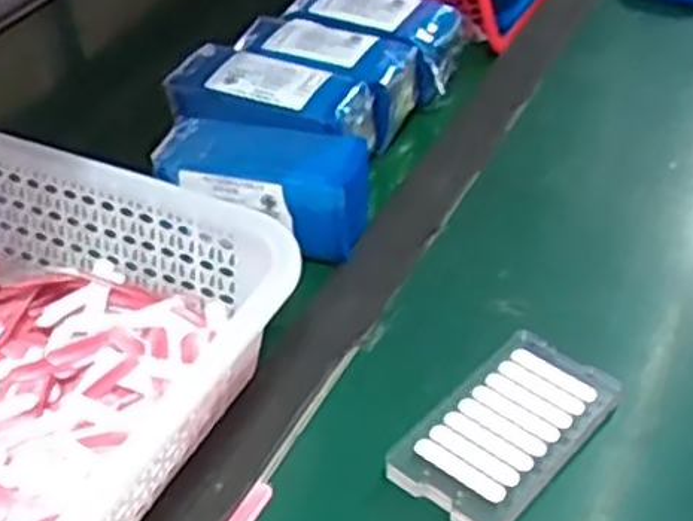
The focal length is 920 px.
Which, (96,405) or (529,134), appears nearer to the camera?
(96,405)

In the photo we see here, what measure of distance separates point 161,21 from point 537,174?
115.1 cm

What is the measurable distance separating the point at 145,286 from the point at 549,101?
0.377 meters

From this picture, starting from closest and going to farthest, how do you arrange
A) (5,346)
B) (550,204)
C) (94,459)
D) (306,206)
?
(94,459) → (5,346) → (306,206) → (550,204)

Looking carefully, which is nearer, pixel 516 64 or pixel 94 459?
pixel 94 459

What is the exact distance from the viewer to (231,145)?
23.16 inches

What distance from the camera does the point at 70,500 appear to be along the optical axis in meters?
0.434

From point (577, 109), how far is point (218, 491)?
0.445 metres

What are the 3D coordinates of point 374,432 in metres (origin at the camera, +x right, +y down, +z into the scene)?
(0.015, 0.089, 0.471)

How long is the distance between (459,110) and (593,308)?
236 mm

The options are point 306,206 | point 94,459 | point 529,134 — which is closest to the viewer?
point 94,459

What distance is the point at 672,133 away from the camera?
0.695m

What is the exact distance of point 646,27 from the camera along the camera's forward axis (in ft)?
2.716

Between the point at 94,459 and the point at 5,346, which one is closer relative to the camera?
the point at 94,459

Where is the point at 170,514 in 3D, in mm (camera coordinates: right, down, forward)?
(-84, 122, 437)

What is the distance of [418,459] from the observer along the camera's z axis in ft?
1.457

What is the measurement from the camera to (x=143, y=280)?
0.536 meters

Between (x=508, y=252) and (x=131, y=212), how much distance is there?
23.0 centimetres

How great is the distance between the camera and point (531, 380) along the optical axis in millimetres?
483

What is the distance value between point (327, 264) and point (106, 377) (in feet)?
0.524

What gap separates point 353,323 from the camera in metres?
0.538

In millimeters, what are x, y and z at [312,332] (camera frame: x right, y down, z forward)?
(-19, 41, 523)

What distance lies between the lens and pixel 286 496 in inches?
17.37
